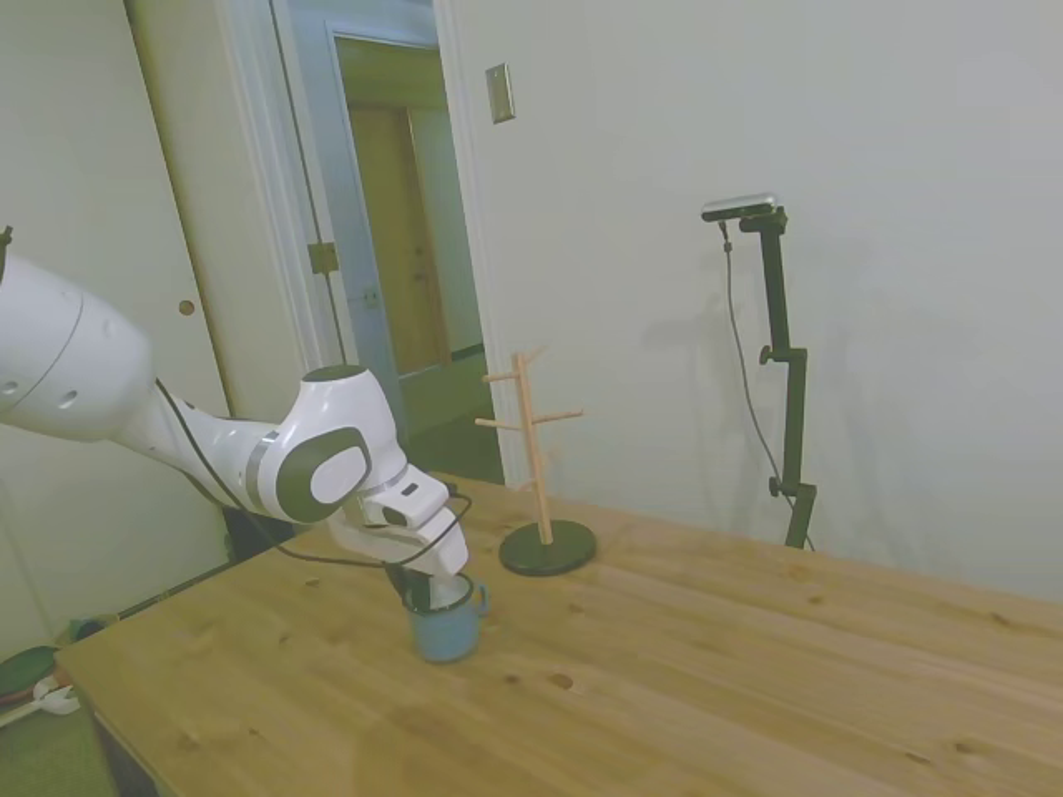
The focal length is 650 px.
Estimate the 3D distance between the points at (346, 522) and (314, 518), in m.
0.173
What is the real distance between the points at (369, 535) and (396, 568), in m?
0.056
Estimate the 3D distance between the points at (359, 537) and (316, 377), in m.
0.232
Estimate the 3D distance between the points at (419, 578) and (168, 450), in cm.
32.9
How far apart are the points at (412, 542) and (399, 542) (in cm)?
2.1
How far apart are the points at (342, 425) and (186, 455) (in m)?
0.153
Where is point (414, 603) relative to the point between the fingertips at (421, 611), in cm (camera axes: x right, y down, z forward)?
-0.5, -1.8, -2.2
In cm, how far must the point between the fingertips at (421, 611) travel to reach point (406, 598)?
3.2
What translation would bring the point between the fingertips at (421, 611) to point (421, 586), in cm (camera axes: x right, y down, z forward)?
0.5, -4.1, -2.9
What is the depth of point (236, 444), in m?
0.663
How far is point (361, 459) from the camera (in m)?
0.670
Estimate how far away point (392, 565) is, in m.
0.809
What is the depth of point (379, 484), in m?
0.719
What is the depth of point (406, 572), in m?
0.800
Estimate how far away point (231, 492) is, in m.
0.658
